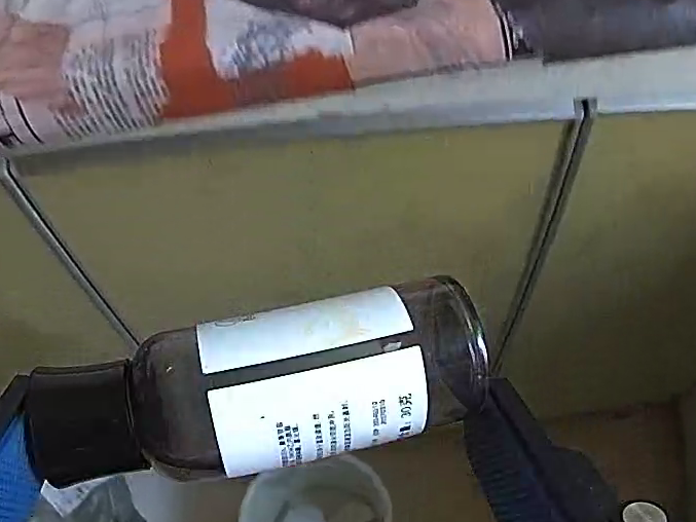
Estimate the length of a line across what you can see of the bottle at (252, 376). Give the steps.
Physical size ≈ 2.4 cm
Endpoints: (240, 318), (271, 468)
Apparent size = √((271 − 240)² + (468 − 318)²) = 153 px
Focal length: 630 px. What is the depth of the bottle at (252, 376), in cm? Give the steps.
Distance from the camera = focal length × physical size ÷ apparent size = 630 × 2.4 ÷ 153 = 9.9 cm
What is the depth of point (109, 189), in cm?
36.6
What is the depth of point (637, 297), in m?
0.48
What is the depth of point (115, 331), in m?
0.54
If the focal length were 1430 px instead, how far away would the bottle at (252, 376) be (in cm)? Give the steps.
Distance from the camera = focal length × physical size ÷ apparent size = 1430 × 2.4 ÷ 153 = 22.4 cm
